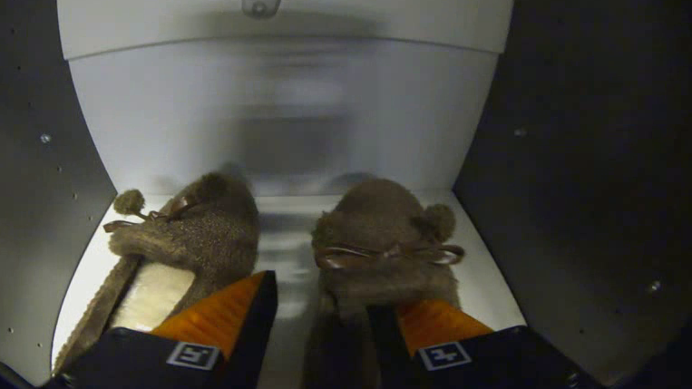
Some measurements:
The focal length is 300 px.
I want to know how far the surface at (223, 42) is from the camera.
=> 14.3 centimeters
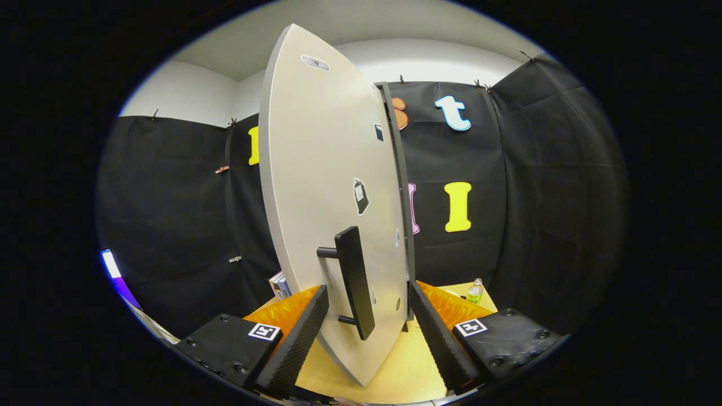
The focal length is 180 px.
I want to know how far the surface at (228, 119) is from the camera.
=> 93.7 centimeters
